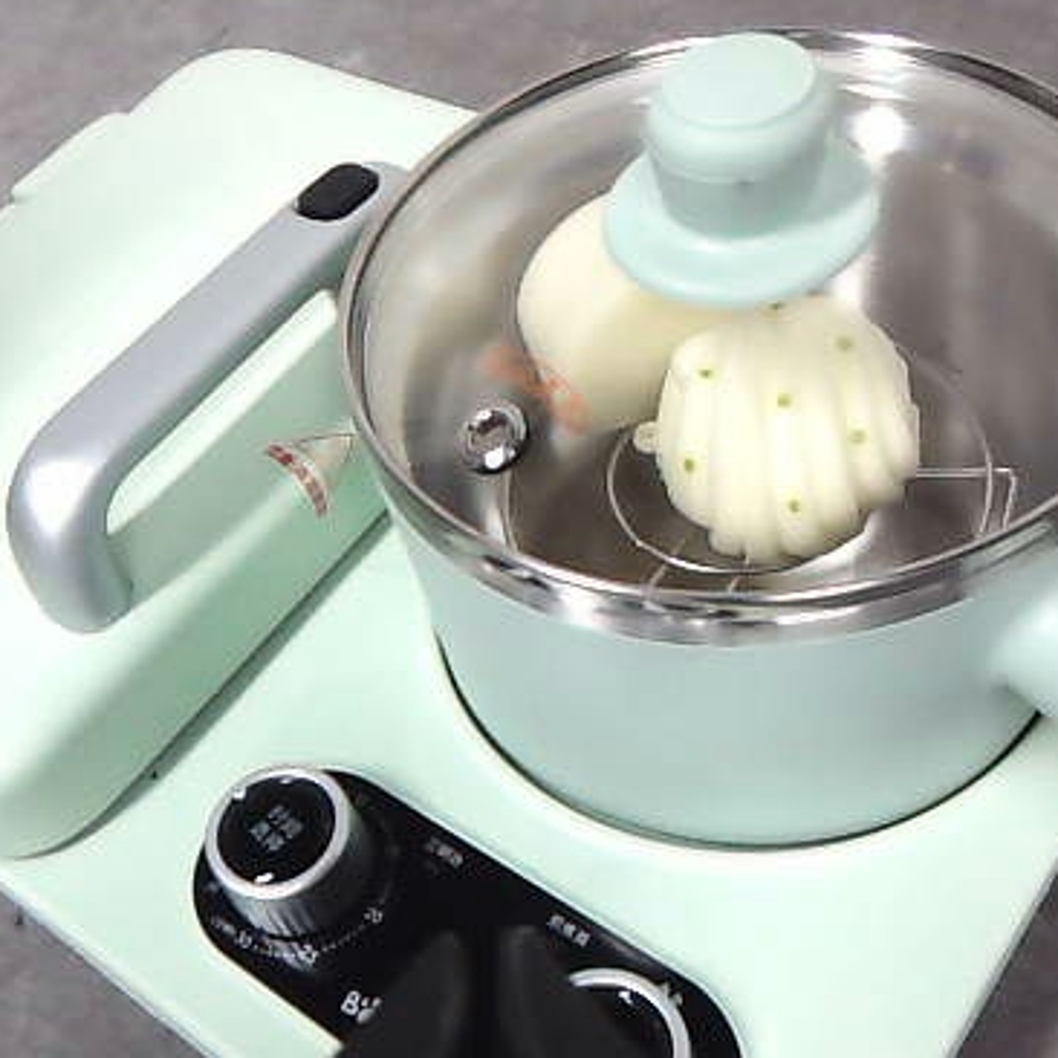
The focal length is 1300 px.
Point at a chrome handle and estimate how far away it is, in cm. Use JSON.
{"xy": [151, 426], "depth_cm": 29.0}
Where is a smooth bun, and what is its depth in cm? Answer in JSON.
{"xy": [596, 313], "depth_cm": 29.0}
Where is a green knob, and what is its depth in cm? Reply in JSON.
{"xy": [744, 157], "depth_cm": 21.5}
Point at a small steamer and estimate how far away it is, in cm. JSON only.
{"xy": [776, 657], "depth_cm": 22.0}
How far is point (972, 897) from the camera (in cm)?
26.9
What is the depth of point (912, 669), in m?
0.23
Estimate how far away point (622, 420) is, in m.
0.30
